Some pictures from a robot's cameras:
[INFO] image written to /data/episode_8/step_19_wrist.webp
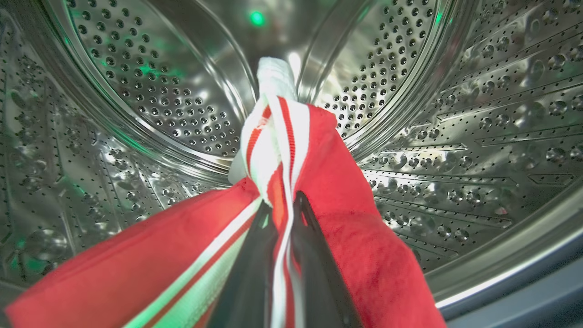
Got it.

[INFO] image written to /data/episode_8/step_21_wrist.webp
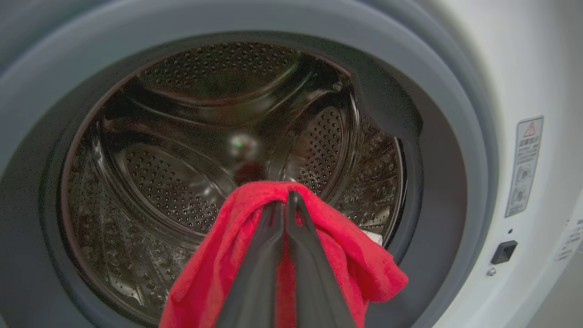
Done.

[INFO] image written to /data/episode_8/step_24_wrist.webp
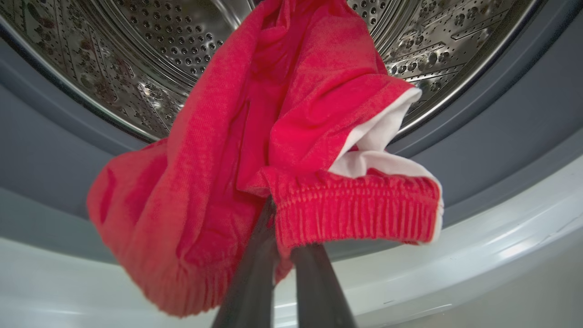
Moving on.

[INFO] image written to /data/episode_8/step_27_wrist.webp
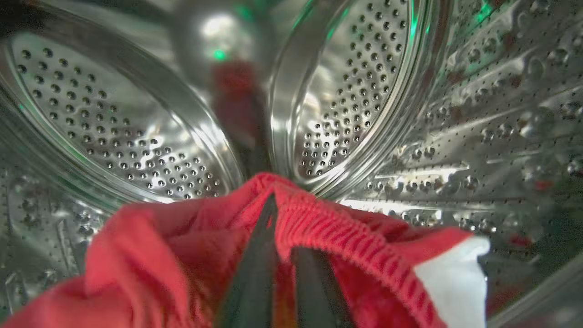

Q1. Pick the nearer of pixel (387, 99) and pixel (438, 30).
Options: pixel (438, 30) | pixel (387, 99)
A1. pixel (438, 30)

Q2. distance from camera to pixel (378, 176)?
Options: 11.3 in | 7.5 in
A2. 11.3 in

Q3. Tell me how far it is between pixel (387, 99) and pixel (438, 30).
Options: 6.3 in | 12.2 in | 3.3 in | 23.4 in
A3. 3.3 in

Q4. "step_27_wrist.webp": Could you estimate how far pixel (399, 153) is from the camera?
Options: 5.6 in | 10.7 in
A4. 10.7 in

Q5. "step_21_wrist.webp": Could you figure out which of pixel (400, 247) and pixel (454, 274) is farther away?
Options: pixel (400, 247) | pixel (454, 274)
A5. pixel (400, 247)

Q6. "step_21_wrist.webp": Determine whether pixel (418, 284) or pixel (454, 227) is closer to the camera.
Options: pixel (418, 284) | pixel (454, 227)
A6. pixel (454, 227)

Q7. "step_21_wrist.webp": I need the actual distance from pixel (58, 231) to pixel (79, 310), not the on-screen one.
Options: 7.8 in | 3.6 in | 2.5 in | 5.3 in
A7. 2.5 in

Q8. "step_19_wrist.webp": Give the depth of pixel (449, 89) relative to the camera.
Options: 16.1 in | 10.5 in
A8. 10.5 in

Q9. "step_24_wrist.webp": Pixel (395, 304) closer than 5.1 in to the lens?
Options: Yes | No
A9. No

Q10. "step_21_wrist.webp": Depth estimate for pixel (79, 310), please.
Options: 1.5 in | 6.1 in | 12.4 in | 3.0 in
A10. 6.1 in

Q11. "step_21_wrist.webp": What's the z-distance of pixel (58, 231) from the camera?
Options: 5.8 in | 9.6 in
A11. 5.8 in

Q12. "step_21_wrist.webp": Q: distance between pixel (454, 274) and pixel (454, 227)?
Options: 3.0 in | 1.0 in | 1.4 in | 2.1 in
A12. 1.4 in

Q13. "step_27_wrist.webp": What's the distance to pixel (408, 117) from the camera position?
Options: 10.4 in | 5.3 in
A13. 10.4 in

